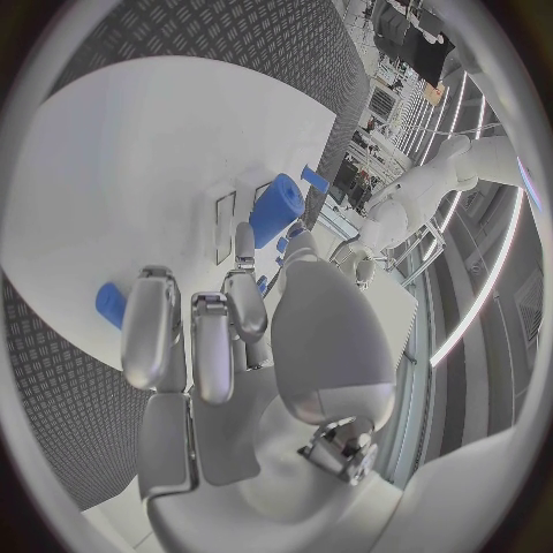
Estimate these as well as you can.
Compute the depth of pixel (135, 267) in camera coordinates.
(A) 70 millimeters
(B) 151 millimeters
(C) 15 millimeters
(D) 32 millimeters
(A)
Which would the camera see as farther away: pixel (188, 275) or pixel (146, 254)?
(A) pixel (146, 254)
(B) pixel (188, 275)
(B)
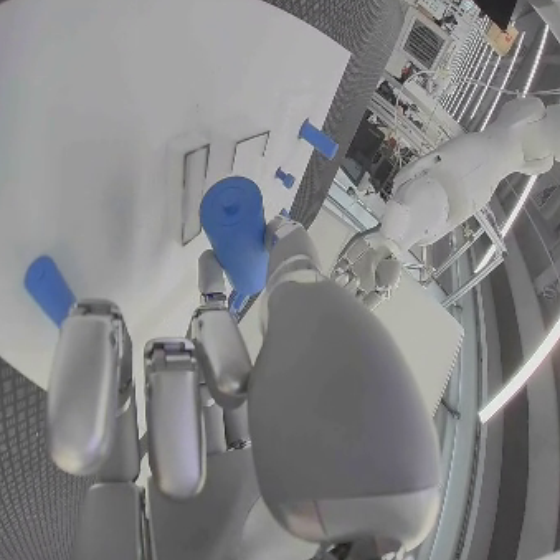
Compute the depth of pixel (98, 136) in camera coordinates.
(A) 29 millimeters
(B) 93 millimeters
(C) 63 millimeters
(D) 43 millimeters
(C)
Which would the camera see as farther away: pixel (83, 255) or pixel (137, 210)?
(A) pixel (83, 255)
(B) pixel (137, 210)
(B)
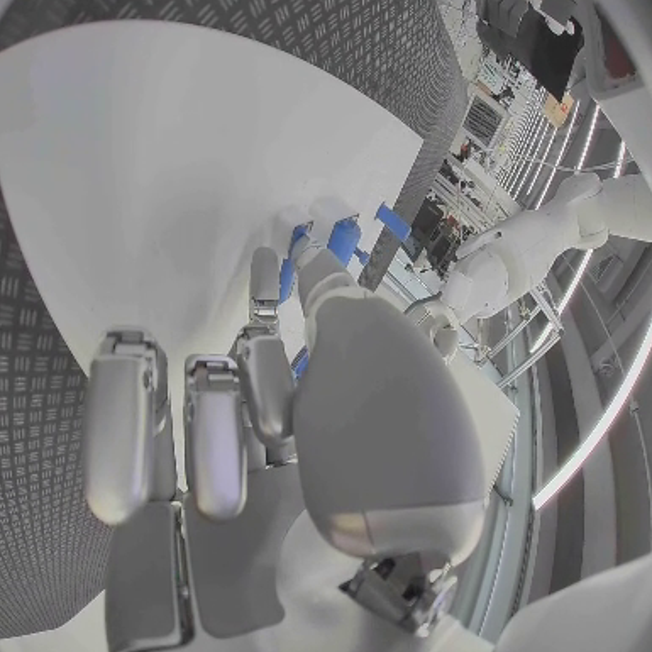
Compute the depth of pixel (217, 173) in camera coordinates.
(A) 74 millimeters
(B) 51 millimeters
(A)
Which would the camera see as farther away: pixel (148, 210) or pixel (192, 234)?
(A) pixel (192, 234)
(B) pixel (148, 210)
(A)
